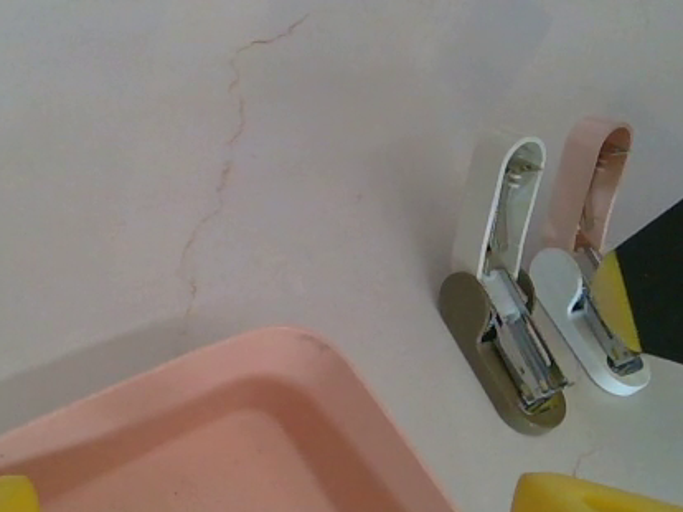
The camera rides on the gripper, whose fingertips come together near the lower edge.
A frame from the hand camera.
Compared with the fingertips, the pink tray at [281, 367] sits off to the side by 3 mm to the right.
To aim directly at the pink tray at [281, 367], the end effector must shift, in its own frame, down.
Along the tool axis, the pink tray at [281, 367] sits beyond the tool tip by 101 mm.
